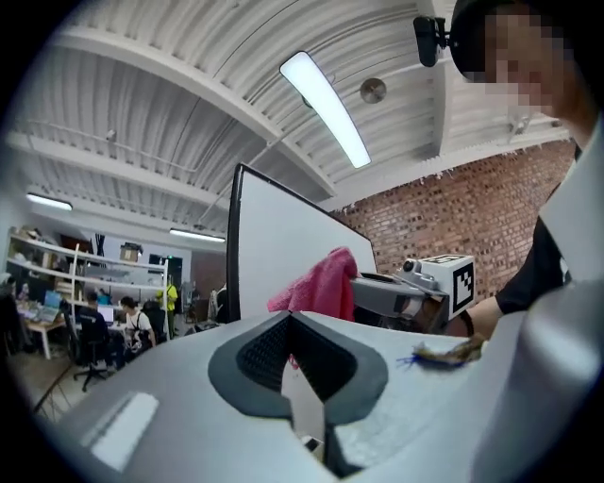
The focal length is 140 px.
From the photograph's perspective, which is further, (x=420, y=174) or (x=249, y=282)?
(x=420, y=174)

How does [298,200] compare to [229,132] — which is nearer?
[298,200]

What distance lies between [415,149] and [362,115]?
3.403 ft

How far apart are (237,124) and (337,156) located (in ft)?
4.10

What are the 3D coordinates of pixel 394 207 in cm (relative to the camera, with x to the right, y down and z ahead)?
(114.0, -44.3, 166.5)

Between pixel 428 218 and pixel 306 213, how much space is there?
1718mm

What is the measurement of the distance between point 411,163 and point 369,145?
2.169 feet

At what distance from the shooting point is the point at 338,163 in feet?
6.03

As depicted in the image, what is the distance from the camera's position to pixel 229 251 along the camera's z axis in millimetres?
249

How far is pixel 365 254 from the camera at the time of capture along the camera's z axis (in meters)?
1.00

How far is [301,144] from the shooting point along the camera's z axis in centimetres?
150.0

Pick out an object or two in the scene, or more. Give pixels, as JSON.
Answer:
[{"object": "cloth", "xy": [316, 282]}]

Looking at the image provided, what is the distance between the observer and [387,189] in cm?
174.4

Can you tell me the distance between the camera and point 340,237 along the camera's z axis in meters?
0.70

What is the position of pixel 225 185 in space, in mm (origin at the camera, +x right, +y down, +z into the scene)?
(-1239, -857, 1946)

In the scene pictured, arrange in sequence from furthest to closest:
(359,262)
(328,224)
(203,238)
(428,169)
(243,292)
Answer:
1. (203,238)
2. (428,169)
3. (359,262)
4. (328,224)
5. (243,292)

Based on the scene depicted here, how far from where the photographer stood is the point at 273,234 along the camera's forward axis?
1.159 ft

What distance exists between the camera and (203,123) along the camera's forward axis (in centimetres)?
101.4
